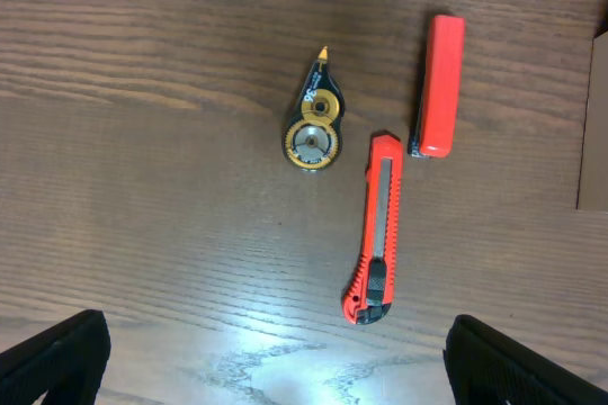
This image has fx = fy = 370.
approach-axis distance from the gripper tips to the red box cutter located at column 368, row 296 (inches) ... 6
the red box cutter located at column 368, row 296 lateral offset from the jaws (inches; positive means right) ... 3
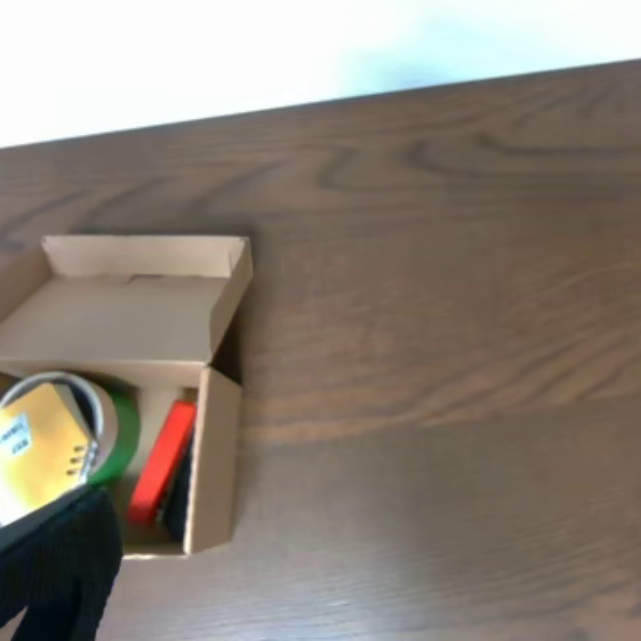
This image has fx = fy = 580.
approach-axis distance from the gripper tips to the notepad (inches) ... 11
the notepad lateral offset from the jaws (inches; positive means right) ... -10
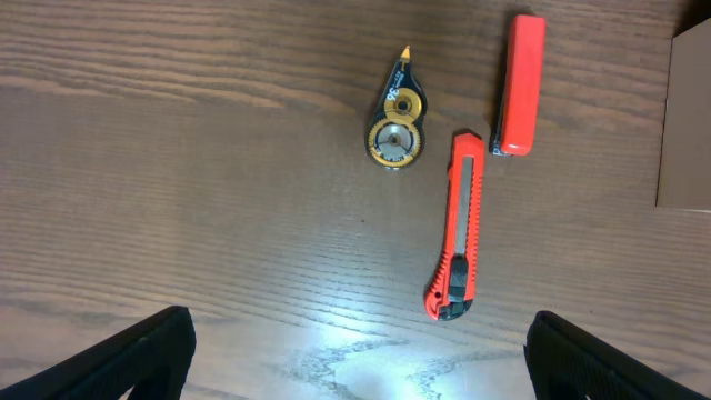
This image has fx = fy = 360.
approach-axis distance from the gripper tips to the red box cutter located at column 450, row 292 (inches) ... 6
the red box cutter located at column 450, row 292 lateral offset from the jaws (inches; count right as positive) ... 3
